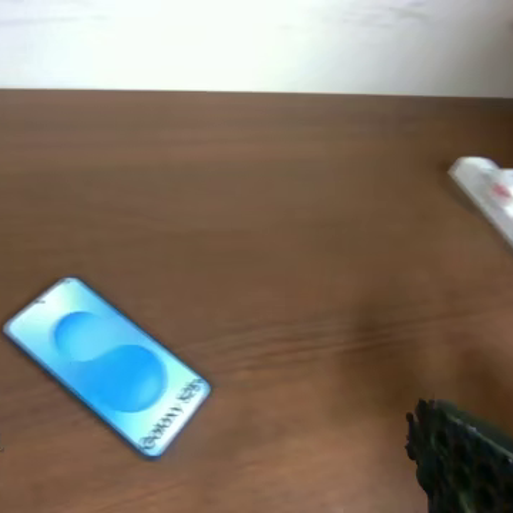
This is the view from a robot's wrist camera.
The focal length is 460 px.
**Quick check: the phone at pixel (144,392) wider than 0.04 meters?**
yes

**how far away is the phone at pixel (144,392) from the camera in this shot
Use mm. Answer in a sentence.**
Measured from the camera, the phone at pixel (144,392) is 357 millimeters away.

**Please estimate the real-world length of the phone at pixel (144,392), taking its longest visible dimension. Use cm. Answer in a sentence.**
The span of the phone at pixel (144,392) along its longest direction is 15.9 centimeters.

